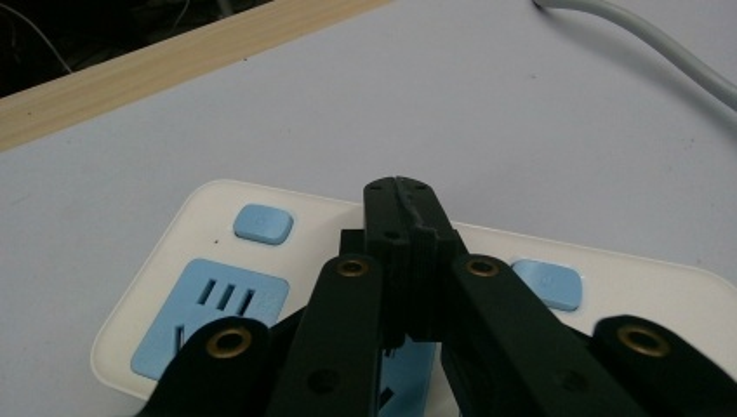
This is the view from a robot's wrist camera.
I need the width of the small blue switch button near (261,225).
12 mm
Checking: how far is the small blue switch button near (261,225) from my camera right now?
118 mm
